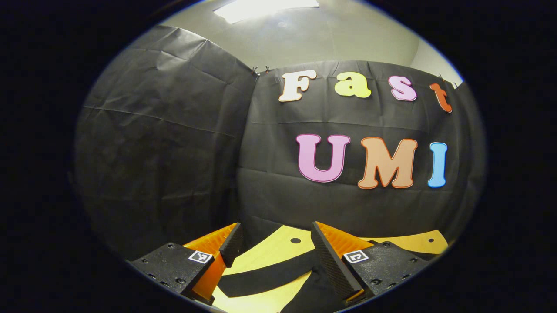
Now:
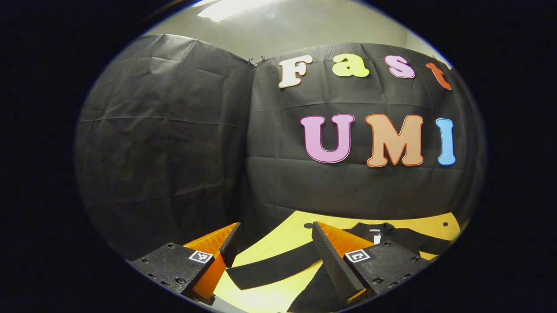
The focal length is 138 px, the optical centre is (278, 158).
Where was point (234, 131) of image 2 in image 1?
[228, 140]
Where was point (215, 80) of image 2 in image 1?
[217, 86]
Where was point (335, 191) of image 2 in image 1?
[323, 209]
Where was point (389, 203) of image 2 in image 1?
[376, 223]
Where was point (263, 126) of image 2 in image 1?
[257, 138]
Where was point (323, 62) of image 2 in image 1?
[327, 79]
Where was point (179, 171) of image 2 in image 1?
[169, 176]
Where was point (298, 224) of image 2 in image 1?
[285, 238]
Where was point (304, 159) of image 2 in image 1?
[296, 176]
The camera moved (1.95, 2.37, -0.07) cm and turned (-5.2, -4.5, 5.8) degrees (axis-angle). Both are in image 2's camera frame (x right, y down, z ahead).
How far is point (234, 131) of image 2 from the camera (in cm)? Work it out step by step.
In image 1: (228, 140)
Lens distortion: small
Corrected for the turn = (228, 140) rotated by (5.2, 4.5, -5.8) degrees = (237, 132)
Disparity in x = 237 − 234 = 3 px, too small to triangulate
Depth by eye ≈ 86.9 cm
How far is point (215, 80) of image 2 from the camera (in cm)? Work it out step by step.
In image 1: (217, 86)
Lens distortion: too large to triangulate
Depth by eye ≈ 70.7 cm
